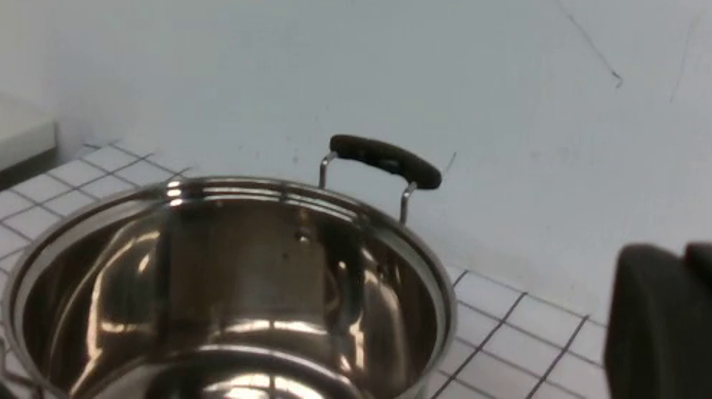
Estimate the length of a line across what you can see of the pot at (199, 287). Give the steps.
True size ≈ 22.0 cm
Edge pixels: (16, 267), (441, 267)
Size in pixels = 441 − 16 = 425 px
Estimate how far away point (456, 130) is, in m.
0.67
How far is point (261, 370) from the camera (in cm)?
54.0
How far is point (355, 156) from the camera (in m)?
0.55
